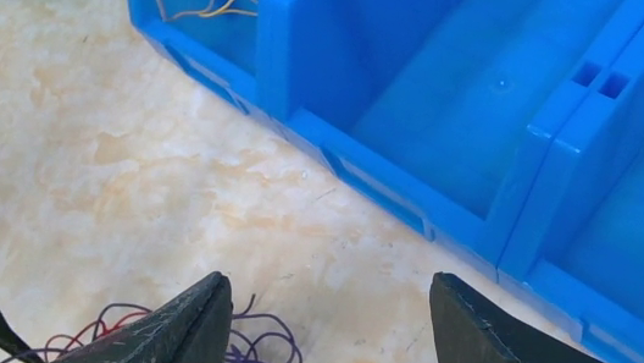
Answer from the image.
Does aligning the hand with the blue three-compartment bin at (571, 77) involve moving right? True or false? true
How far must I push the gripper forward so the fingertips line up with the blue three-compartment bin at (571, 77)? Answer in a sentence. Looking down the gripper's axis, the fingertips are behind the blue three-compartment bin at (571, 77) by 8.4 centimeters.
